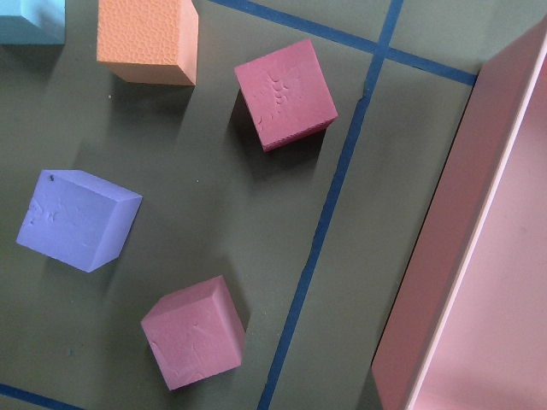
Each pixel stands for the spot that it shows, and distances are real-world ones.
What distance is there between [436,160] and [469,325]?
0.506 feet

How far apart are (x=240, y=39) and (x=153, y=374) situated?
1.027ft

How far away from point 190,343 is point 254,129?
0.185 m

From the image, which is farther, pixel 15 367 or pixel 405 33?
pixel 15 367

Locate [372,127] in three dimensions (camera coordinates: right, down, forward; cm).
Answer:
(8.7, -6.7, 34.8)

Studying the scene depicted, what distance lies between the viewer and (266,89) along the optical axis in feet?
0.944

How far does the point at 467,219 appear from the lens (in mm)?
269

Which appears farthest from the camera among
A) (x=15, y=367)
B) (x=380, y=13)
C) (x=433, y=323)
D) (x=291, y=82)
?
(x=15, y=367)

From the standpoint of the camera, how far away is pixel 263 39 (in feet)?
1.124

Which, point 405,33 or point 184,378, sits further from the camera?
point 405,33

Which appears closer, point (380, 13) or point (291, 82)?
point (291, 82)

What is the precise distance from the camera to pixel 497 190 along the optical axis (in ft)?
1.146

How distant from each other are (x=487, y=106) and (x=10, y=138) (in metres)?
0.401

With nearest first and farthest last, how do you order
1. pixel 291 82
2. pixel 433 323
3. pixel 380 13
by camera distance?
pixel 433 323, pixel 291 82, pixel 380 13

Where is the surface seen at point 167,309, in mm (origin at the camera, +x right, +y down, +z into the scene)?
(-82, 82, 306)

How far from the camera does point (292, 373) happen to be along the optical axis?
0.365 m

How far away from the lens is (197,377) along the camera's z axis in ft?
0.998

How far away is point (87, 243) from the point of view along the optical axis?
0.968 feet

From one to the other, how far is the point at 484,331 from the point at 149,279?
12.16 inches

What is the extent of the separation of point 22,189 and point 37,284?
87mm

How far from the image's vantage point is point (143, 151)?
349 mm

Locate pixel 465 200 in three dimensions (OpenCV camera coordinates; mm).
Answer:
(138, -2, 285)

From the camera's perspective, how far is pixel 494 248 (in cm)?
35.3
